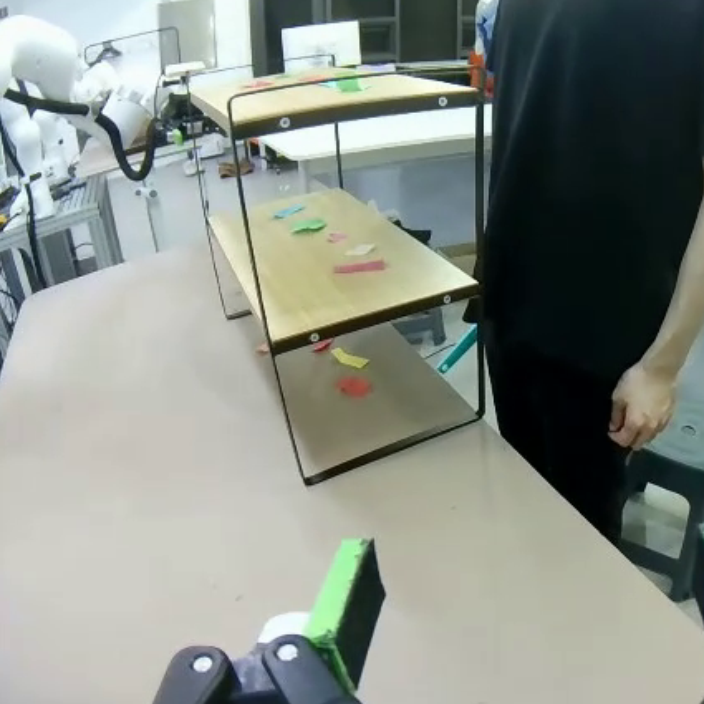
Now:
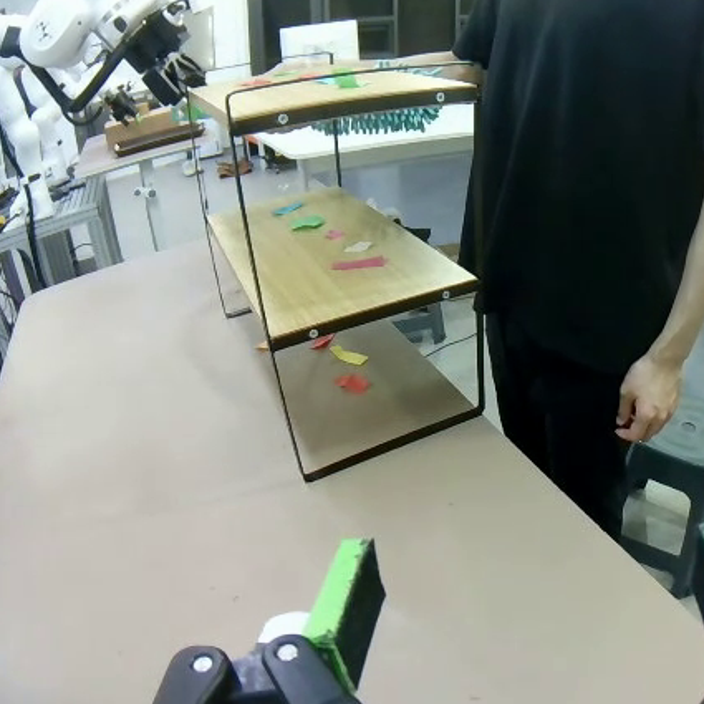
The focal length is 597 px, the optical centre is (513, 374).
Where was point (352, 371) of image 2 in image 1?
[352, 375]
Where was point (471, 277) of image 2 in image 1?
[472, 281]
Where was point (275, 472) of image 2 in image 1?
[276, 476]
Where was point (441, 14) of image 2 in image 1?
[443, 15]
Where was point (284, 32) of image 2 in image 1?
[286, 32]
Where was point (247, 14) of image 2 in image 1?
[249, 15]
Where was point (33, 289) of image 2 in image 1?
[34, 288]
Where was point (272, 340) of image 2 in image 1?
[273, 343]
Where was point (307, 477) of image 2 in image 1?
[307, 481]
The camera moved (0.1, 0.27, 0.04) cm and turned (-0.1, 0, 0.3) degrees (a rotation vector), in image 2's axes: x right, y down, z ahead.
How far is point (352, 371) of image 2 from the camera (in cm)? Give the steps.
Match in image 1: (352, 375)
Lens distortion: small
Corrected for the turn = (352, 375) rotated by (0.1, 0, -0.3) degrees = (352, 375)
Shift in y = 375 − 371 = 4 px, too small to triangulate
Depth by eye ≈ 71.6 cm
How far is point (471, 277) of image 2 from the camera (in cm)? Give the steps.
Match in image 1: (472, 281)
Lens distortion: small
Corrected for the turn = (472, 281) rotated by (0.1, 0, -0.3) degrees = (471, 280)
Shift in y = 280 − 277 = 3 px, too small to triangulate
Depth by eye ≈ 57.6 cm
